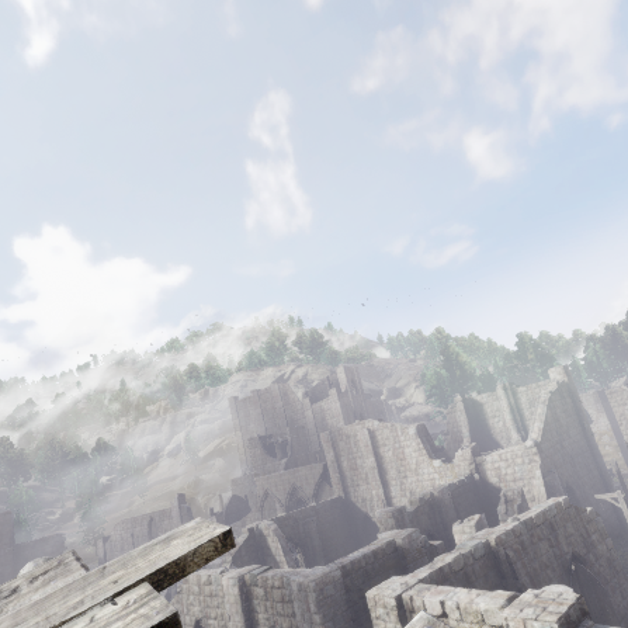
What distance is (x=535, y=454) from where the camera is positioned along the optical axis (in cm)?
2875

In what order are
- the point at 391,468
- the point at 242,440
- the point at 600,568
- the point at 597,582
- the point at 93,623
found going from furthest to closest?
the point at 242,440, the point at 391,468, the point at 600,568, the point at 597,582, the point at 93,623

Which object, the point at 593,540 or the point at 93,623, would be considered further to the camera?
the point at 593,540

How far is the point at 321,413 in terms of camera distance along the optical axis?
227 ft

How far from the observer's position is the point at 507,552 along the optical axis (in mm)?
14826

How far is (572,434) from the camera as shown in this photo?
109 ft

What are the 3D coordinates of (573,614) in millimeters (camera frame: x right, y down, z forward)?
(5354, 6244, 8768)

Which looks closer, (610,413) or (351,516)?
(351,516)

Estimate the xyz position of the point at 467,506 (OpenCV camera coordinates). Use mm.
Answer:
(10521, 13387, 29763)

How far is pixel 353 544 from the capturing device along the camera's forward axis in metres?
39.9

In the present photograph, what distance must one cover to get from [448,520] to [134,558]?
2858cm

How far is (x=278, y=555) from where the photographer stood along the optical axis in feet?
107

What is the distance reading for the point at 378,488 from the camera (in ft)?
125

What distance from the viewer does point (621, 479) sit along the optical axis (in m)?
40.3

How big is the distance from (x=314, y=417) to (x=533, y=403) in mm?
37738

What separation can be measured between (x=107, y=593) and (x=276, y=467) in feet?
200

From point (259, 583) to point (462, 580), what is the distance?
818 centimetres

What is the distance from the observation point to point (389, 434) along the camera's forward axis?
37.9 m

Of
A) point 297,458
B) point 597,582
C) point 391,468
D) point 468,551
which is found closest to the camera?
point 468,551

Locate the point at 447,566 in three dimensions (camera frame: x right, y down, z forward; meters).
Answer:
(4.23, 8.07, 13.66)

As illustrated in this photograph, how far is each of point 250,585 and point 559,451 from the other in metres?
23.9

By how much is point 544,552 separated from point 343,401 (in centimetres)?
5341

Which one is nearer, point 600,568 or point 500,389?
point 600,568
